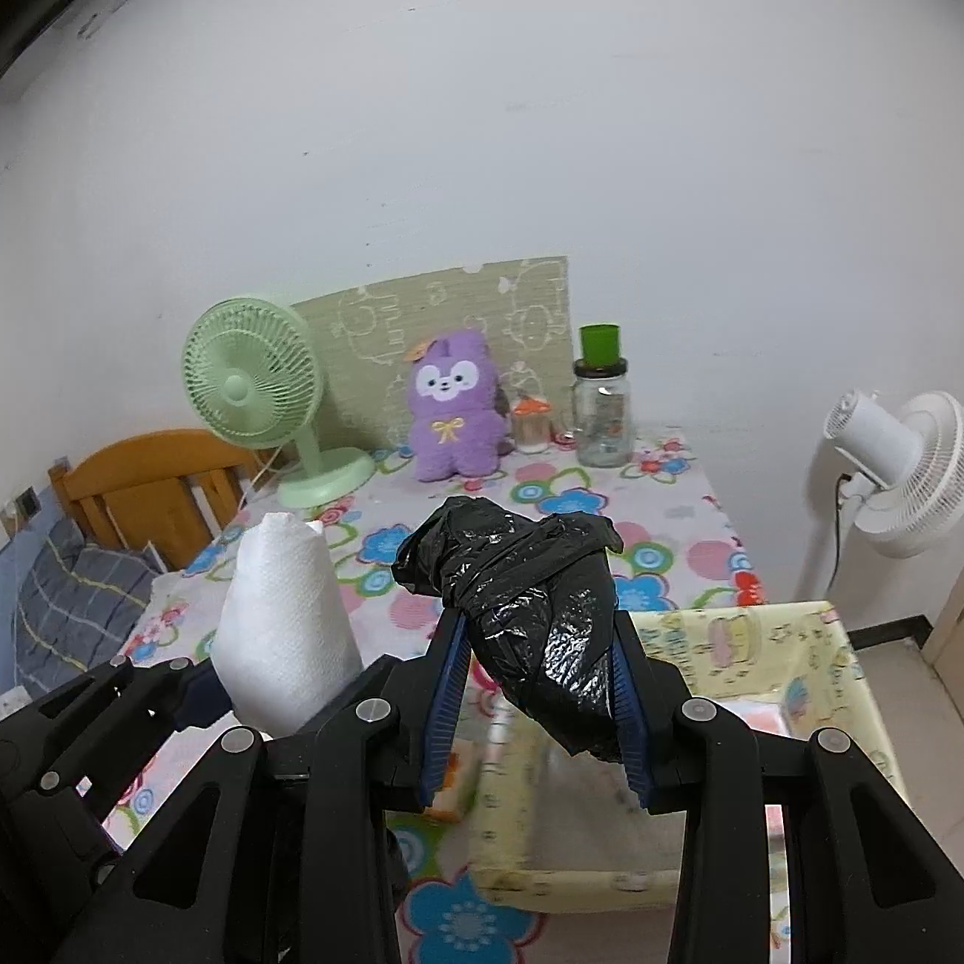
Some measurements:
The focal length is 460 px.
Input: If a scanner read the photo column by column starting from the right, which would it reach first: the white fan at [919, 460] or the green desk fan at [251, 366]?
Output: the white fan
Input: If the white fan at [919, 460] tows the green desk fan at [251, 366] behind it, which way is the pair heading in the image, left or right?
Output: right
